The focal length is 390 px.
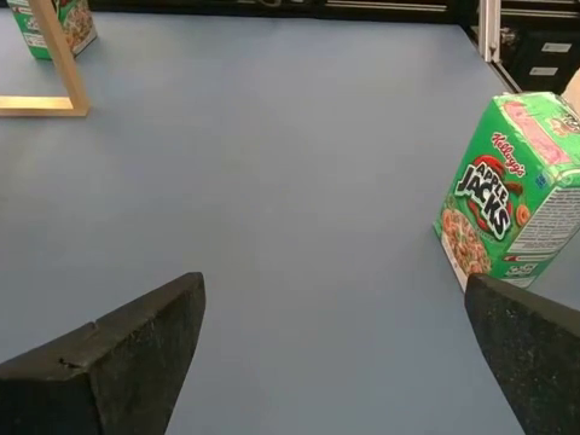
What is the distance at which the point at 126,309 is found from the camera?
81 mm

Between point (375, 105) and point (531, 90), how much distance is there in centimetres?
41.1

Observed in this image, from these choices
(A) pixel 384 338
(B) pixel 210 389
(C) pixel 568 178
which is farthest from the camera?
(A) pixel 384 338

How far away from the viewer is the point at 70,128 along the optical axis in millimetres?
378

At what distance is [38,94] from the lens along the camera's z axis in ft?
1.35

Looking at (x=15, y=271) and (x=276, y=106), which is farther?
(x=276, y=106)

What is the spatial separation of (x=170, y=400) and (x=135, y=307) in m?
0.02

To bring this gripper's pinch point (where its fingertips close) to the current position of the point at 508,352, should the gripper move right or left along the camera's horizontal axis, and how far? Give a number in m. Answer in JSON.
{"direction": "right", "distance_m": 0.036}

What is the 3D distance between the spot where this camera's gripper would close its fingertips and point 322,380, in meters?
0.15

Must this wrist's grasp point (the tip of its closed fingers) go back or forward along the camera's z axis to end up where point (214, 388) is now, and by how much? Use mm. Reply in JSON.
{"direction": "forward", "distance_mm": 122}

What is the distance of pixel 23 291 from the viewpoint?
0.27m

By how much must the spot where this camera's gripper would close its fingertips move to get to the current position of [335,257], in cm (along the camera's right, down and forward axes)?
(2.1, 1.1, 18.8)

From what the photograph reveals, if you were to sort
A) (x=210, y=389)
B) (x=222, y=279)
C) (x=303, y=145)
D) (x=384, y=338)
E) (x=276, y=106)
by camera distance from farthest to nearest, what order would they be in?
(x=276, y=106) → (x=303, y=145) → (x=222, y=279) → (x=384, y=338) → (x=210, y=389)

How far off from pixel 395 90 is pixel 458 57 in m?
0.14

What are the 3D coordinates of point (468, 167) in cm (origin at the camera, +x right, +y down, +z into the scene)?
(12.0, -3.4, 25.8)

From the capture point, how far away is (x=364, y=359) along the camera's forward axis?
246 millimetres

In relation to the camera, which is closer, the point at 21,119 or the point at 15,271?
the point at 15,271

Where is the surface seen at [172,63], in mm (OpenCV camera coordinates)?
(-138, -181, 464)

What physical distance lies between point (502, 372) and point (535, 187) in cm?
14.1

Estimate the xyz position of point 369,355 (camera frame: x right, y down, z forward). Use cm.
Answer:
(5.1, 8.9, 24.8)

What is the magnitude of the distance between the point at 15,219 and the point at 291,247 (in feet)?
0.70

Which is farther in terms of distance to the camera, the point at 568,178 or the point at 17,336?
the point at 17,336

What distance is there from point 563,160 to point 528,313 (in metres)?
0.15

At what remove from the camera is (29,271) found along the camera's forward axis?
0.907ft

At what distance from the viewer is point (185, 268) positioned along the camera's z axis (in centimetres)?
28.4

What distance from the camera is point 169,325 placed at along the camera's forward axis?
8.5cm

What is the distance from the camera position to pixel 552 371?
0.07m
